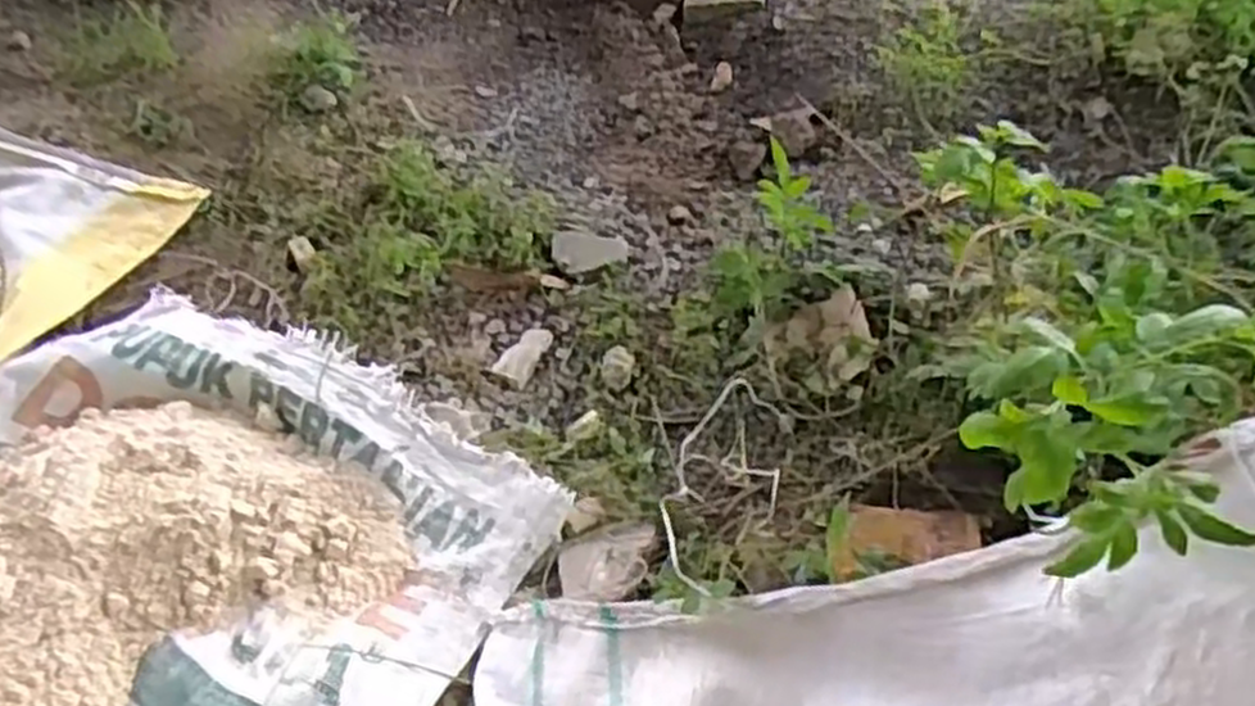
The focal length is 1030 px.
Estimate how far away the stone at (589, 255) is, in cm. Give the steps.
Edge pixels: (550, 253), (629, 253)
Actual span ≈ 7.7 cm
Span in pixels = 629 - 550 = 79 px
Depth = focal length * actual span / span in pixels = 1030 * 7.7 / 79 = 100.4 cm
